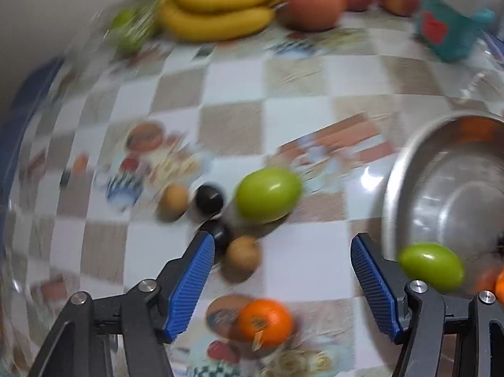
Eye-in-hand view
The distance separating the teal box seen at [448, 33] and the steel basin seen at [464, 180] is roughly 177 millimeters.
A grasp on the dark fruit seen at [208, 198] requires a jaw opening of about 25 millimeters.
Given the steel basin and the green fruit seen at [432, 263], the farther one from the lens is the steel basin.
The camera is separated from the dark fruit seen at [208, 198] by 193 millimeters.
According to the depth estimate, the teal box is 221 millimeters from the camera.
